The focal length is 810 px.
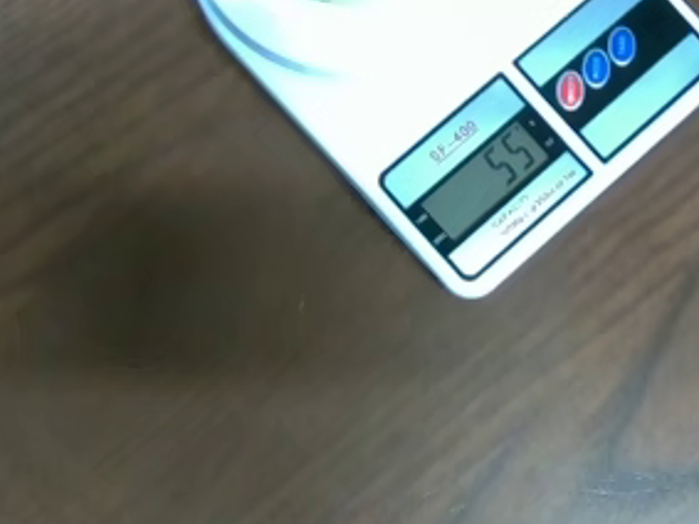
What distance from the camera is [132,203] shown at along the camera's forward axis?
34.9 cm

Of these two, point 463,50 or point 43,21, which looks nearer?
point 463,50

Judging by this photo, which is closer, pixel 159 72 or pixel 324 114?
pixel 324 114

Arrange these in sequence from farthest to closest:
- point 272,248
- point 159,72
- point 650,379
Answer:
point 159,72, point 272,248, point 650,379

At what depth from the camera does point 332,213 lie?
33.9 centimetres

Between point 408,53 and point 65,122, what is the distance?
15.3 centimetres

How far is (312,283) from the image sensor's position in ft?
1.091

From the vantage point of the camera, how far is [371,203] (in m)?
0.317

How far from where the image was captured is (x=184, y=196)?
34.7 centimetres

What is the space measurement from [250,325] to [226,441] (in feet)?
0.155

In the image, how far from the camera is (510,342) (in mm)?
318

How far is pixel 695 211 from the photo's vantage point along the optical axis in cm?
32.3

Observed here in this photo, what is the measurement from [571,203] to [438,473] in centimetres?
11.9

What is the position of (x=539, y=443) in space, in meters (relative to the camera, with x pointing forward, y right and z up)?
(0.307, 0.075, -0.071)

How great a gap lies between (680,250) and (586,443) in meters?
0.088

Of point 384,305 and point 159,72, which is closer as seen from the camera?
point 384,305

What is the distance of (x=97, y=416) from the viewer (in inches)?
12.91

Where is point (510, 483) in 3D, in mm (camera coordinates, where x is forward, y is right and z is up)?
(305, 63, -86)

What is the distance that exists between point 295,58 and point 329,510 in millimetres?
177

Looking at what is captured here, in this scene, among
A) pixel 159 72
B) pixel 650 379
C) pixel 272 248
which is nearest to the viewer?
pixel 650 379

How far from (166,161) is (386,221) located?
10.2 cm

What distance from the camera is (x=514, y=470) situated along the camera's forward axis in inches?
12.03

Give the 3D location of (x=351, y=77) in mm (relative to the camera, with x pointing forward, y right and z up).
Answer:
(327, 2, 73)
